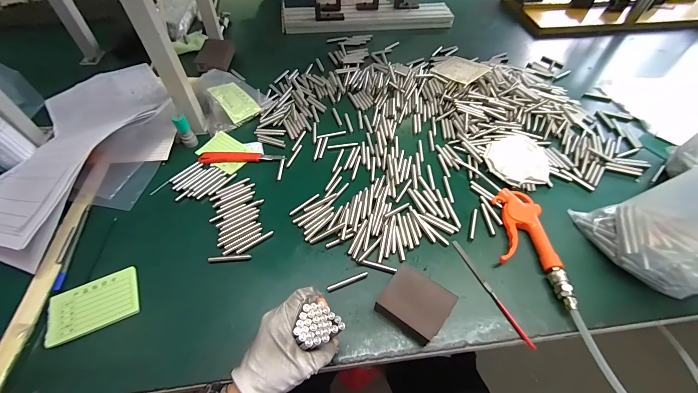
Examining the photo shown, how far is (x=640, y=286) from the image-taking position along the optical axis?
0.425 m

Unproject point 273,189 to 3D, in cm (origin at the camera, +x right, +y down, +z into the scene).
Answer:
(-12.6, -1.1, 50.9)

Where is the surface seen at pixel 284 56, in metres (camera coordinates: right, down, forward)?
(-0.165, -0.361, 0.782)

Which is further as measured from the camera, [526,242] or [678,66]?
[678,66]

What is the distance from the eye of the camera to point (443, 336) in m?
0.374

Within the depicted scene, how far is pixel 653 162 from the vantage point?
0.577 meters

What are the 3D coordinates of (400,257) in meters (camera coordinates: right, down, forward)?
(0.073, 0.086, 0.430)

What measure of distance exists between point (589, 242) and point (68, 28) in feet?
3.668

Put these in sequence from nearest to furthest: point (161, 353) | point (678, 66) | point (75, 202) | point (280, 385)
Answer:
point (280, 385) < point (75, 202) < point (161, 353) < point (678, 66)

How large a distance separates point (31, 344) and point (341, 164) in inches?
18.64

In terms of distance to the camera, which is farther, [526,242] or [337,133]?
[337,133]

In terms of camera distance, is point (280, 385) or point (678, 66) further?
point (678, 66)

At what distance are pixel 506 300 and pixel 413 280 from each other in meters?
0.127

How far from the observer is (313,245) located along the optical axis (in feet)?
1.457

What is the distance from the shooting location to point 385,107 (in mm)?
646

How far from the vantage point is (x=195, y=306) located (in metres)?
0.594

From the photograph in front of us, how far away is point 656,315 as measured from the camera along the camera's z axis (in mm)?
397

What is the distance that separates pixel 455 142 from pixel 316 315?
0.419m

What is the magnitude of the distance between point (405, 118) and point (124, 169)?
52.8 cm

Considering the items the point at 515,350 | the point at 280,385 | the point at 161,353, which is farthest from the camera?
the point at 515,350

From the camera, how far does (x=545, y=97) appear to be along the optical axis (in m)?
0.658

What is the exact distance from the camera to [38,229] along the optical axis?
0.391 m

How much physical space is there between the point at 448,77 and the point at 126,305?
0.720 meters
